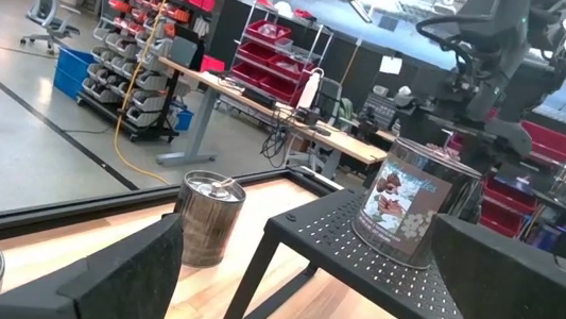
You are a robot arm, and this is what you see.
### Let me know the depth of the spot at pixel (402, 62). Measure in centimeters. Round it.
471 cm.

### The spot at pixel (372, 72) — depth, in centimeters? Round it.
472 cm.

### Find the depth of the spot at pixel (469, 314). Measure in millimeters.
88 mm.

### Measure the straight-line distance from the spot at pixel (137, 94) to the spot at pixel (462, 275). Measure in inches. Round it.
139 in.

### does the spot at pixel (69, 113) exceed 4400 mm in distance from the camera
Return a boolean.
False

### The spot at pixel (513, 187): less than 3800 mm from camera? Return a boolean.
False

